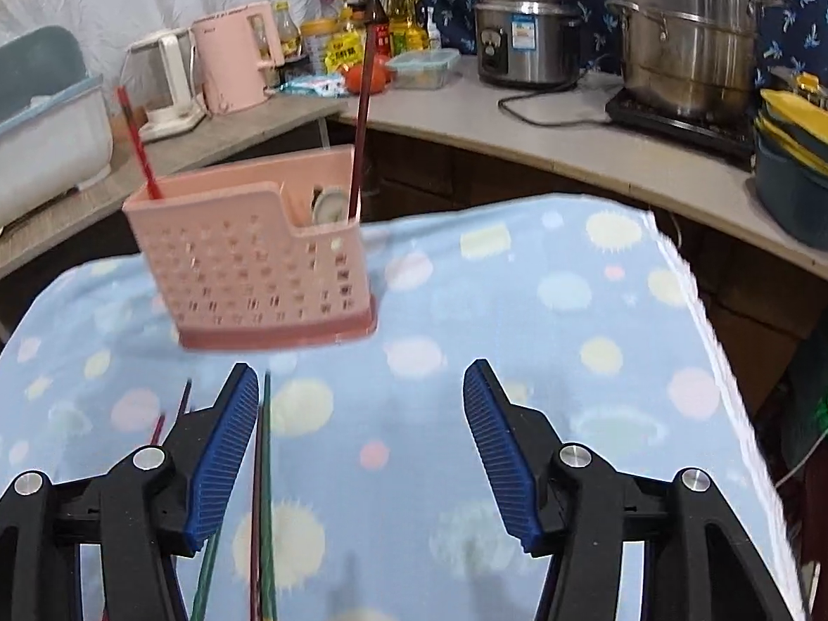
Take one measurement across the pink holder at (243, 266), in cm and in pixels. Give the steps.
Real size ≈ 15.9 cm
Edge pixels: (236, 162), (261, 348)
Apparent size = √((261 - 236)² + (348 - 162)²) = 188 px
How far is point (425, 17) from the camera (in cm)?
107.3
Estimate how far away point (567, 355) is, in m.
0.300
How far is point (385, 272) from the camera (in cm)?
42.5
